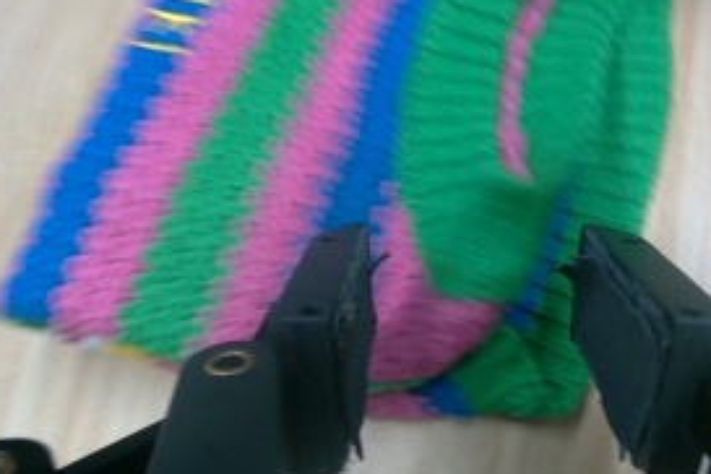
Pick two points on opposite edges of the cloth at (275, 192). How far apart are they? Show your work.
Physical span ≈ 15.8 cm
Edges: (48, 192), (649, 192)
Apparent span = 649 - 48 = 601 px
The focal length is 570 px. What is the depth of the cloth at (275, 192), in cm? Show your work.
Depth = focal length × physical span / apparent span = 570 × 15.8 / 601 = 15.0 cm
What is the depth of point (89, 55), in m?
0.18
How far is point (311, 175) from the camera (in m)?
0.14
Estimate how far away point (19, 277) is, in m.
0.15
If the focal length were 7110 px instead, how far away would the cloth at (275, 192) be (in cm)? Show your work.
Depth = focal length × physical span / apparent span = 7110 × 15.8 / 601 = 186.9 cm
